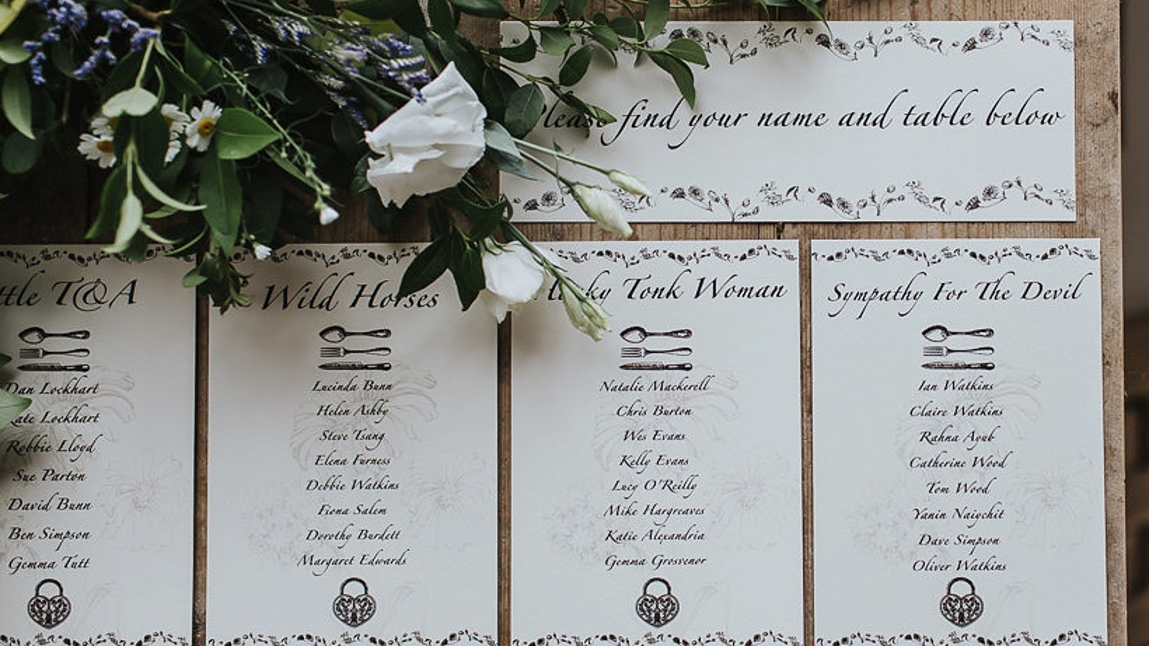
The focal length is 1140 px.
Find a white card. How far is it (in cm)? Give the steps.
Pixel: (835, 122)
Opposite edges: (538, 138), (1072, 112)
Apparent span = √((1072 − 538)² + (138 − 112)²) = 535 px
Physical span ≈ 20.7 cm
Depth = focal length × physical span / apparent span = 1140 × 20.7 / 535 = 44.1 cm
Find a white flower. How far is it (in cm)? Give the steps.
Pixel: (426, 140)
Opposite edges: (380, 198), (471, 87)
Apparent span = √((471 − 380)² + (198 − 87)²) = 144 px
Physical span ≈ 4.9 cm
Depth = focal length × physical span / apparent span = 1140 × 4.9 / 144 = 38.8 cm
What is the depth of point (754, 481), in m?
0.44
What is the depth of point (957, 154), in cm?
44.2
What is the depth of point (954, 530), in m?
0.44
